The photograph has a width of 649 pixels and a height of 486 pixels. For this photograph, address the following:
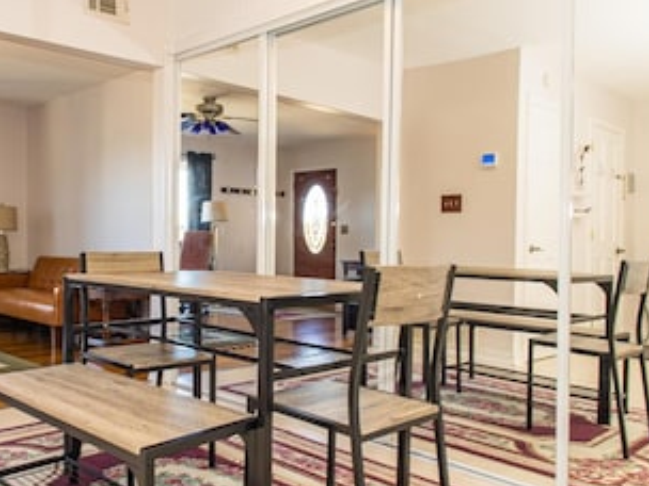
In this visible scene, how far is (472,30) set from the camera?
3.43 meters

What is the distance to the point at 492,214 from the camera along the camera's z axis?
3508 millimetres

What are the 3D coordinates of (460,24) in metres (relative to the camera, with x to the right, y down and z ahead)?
(0.68, -1.15, 3.40)

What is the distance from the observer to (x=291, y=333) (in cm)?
543

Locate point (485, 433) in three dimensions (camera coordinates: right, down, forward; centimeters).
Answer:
(79, 97, 328)

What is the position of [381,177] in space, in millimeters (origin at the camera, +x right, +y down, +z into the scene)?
(272, -339, 3306)

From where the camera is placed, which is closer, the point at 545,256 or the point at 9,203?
the point at 545,256

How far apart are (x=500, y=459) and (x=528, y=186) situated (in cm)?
141

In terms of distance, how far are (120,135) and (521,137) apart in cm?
377

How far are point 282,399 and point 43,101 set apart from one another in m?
6.26

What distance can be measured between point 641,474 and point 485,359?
1.53 m

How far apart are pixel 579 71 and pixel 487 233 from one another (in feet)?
2.99

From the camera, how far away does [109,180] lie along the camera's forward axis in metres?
5.79

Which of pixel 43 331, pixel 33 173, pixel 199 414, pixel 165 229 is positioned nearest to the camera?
pixel 199 414

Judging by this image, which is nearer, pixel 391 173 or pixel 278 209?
pixel 391 173

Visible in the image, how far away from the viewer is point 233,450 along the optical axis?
285 centimetres

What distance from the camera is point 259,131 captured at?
3.96m

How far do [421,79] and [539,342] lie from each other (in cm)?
148

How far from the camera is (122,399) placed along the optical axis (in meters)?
1.88

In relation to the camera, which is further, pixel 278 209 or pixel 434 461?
pixel 278 209

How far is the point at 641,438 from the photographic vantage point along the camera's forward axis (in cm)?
332

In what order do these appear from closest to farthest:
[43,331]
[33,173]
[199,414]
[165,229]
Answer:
1. [199,414]
2. [165,229]
3. [43,331]
4. [33,173]

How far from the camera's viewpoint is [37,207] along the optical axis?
708cm
